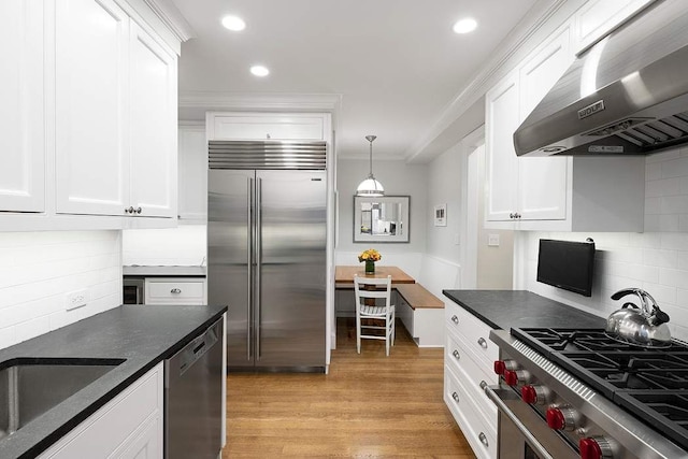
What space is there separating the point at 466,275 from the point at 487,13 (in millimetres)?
2986

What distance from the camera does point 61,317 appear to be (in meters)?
1.73

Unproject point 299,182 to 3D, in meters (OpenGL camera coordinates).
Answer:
(-0.40, 0.42, -3.46)

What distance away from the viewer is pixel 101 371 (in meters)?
1.33

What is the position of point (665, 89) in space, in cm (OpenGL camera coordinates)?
(79, 34, -94)

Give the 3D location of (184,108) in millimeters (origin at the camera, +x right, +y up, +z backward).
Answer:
(-1462, 1112, -3527)

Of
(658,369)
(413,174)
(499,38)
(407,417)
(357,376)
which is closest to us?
(658,369)

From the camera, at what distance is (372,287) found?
468 cm

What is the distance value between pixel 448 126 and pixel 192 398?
3277mm

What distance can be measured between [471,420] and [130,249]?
143 inches

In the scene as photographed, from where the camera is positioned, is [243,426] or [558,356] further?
[243,426]

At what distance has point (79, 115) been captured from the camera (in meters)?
1.41

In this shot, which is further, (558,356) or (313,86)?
(313,86)

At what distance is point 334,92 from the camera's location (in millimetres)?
3332

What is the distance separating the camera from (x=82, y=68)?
56.1 inches

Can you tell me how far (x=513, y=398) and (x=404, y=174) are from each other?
5.02 m

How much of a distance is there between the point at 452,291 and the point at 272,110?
224 cm

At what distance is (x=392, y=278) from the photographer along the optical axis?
4406 millimetres

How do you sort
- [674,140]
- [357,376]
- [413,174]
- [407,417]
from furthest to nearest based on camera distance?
1. [413,174]
2. [357,376]
3. [407,417]
4. [674,140]

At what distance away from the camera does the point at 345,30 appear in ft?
7.45

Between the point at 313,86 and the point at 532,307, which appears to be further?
the point at 313,86

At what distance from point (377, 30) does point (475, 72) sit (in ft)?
3.18

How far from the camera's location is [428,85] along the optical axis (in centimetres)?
312
